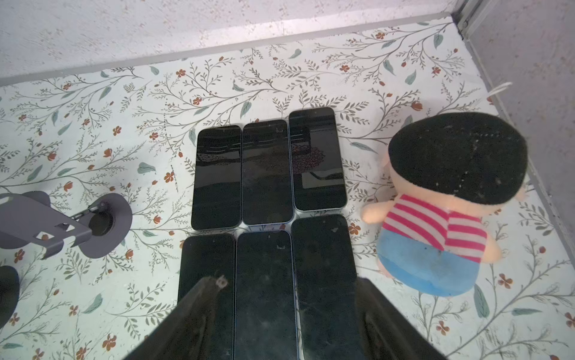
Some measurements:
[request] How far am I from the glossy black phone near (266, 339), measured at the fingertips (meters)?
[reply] 0.18m
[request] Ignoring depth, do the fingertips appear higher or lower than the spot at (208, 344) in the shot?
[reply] higher
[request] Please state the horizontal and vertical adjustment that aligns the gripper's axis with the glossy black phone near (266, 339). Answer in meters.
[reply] left 0.02m; down 0.17m
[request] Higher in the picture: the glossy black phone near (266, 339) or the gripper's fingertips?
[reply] the gripper's fingertips
